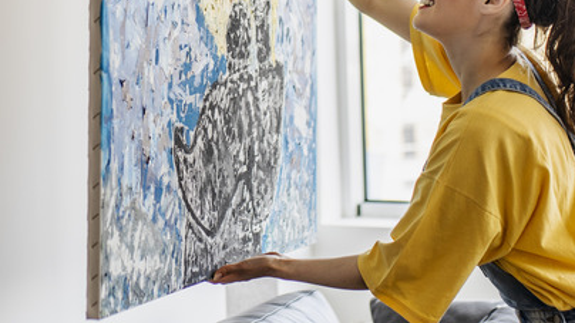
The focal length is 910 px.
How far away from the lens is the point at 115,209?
1465 millimetres

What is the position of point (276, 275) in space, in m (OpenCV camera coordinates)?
(-0.02, 0.19, 1.57)

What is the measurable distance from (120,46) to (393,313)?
1239mm

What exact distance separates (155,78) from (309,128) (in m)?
0.70

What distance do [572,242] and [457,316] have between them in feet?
3.27

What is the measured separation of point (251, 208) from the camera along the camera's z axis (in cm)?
189

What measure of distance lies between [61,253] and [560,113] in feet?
3.32

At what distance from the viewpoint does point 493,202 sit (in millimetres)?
1309

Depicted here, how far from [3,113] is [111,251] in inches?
15.5

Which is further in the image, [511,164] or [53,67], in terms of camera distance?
[53,67]

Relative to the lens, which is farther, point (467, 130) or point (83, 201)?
point (83, 201)

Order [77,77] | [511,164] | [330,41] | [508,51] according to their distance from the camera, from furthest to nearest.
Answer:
[330,41] → [77,77] → [508,51] → [511,164]

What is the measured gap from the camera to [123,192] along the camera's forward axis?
148 centimetres

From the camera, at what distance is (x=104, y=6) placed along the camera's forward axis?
4.62 ft

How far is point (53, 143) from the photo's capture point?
5.94 ft

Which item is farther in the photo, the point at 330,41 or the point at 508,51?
the point at 330,41

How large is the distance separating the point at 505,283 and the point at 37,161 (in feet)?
2.99

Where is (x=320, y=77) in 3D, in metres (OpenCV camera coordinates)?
(0.12, -0.30, 3.20)

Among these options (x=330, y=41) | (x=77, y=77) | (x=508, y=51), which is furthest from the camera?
(x=330, y=41)

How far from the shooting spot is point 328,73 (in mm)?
3267

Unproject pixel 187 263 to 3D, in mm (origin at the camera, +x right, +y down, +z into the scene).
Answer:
(-183, 187, 1671)

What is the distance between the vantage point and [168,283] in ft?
5.33

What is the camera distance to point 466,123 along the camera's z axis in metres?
1.34
